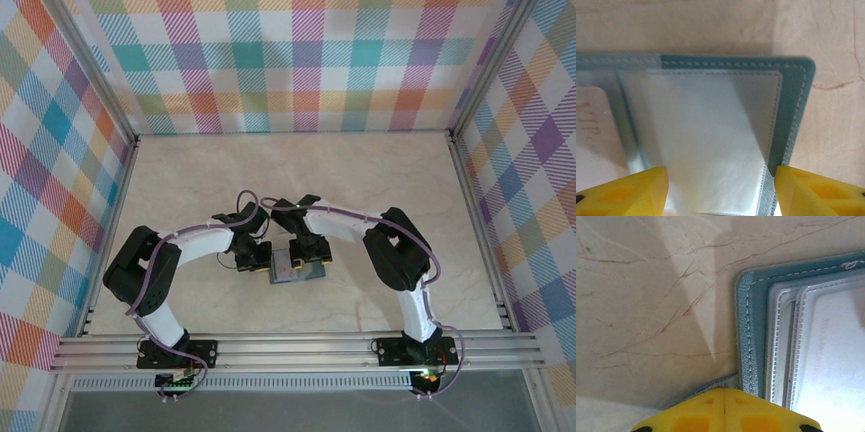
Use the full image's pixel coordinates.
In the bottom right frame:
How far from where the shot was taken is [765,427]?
7.3 cm

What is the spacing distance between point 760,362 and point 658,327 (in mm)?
39

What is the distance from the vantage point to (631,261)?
0.200 feet

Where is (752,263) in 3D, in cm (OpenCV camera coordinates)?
(1.0, -1.9, 7.3)

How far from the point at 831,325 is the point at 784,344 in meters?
0.018

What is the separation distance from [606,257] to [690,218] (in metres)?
0.024

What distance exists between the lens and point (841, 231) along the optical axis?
0.078 metres

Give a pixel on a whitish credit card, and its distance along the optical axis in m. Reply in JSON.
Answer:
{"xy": [839, 347], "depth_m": 0.089}

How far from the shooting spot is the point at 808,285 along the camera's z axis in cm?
7.3

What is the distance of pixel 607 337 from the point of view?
69 millimetres

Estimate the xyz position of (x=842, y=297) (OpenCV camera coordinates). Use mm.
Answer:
(42, -9, 79)

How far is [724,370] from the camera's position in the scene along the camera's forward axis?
9.0cm

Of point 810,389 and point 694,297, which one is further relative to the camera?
point 810,389

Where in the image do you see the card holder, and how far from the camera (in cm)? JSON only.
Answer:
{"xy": [747, 324], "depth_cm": 7.8}

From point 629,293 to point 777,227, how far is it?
0.048 meters

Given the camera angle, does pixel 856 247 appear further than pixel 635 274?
Yes

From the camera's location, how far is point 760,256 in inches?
2.87

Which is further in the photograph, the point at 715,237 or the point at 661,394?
the point at 661,394

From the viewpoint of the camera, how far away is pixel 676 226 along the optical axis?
0.060 metres
